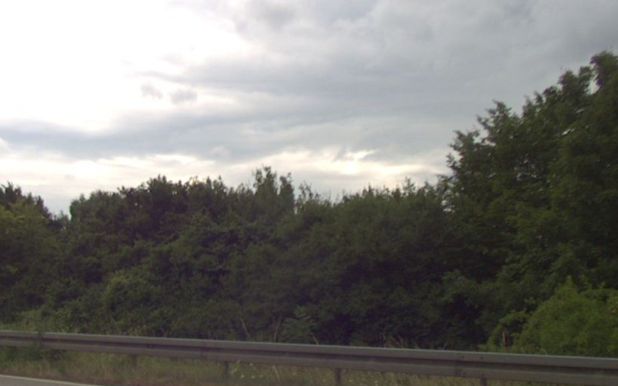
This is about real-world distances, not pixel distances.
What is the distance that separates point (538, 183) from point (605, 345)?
12708 millimetres

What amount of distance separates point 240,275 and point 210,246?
327 cm

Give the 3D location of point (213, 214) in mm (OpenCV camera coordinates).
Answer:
(-3767, 782, 29970)

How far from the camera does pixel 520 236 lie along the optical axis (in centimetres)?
2168

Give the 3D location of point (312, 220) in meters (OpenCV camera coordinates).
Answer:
(0.06, 0.87, 24.89)

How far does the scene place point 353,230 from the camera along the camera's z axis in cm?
2238

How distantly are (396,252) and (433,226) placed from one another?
1.28 meters

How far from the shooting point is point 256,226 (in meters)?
25.7

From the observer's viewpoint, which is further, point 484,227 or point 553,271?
point 484,227

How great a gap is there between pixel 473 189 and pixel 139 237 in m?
12.0

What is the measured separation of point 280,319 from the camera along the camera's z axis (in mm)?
21803

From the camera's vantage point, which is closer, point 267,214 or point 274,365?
point 274,365

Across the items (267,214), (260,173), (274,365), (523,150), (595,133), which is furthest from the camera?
(260,173)

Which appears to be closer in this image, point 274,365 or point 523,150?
point 274,365

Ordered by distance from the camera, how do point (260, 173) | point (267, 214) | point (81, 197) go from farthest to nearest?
point (81, 197) > point (260, 173) > point (267, 214)

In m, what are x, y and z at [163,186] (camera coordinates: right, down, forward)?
(-5.93, -0.29, 30.77)

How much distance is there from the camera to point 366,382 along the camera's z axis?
10.0m

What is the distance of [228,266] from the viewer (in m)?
24.5

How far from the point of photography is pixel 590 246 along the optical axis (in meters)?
18.7

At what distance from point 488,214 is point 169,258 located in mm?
10220

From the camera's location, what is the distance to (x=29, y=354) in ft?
45.3

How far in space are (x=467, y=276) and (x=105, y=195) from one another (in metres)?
26.1

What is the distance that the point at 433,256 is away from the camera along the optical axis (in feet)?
73.6
